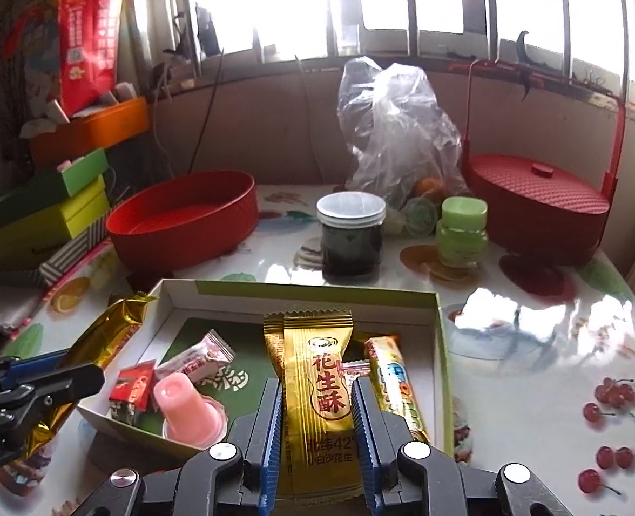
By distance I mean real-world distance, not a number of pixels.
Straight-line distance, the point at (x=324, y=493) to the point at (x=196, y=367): 0.162 metres.
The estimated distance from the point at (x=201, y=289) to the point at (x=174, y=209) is 0.294 metres.
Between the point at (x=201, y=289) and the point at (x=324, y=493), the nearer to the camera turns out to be the point at (x=324, y=493).
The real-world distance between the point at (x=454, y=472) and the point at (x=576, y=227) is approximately 0.372 metres.
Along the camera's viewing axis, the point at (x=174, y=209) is 0.520 metres out.
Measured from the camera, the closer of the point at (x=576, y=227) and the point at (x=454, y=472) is the point at (x=454, y=472).
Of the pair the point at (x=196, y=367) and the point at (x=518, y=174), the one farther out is the point at (x=518, y=174).
